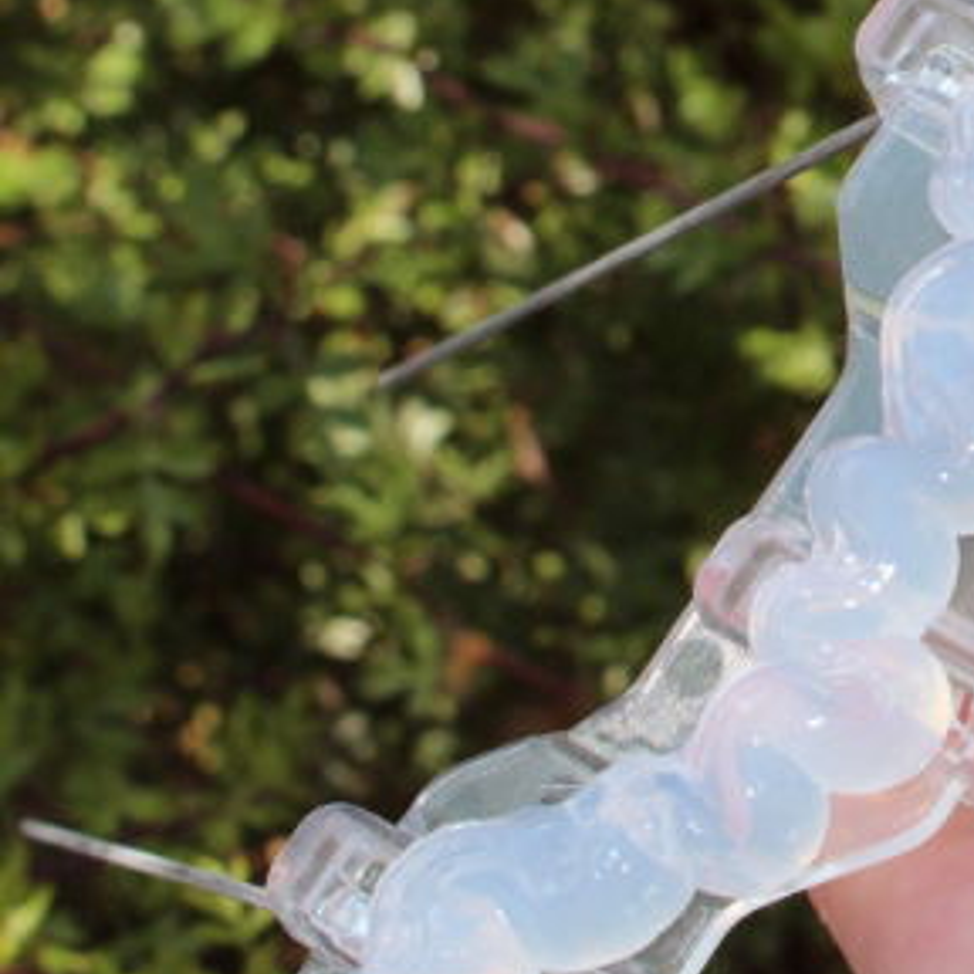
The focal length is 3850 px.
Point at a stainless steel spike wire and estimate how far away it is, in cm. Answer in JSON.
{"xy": [147, 864], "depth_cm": 33.5}
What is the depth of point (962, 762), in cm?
34.7
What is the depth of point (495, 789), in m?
0.352
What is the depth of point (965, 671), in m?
0.350
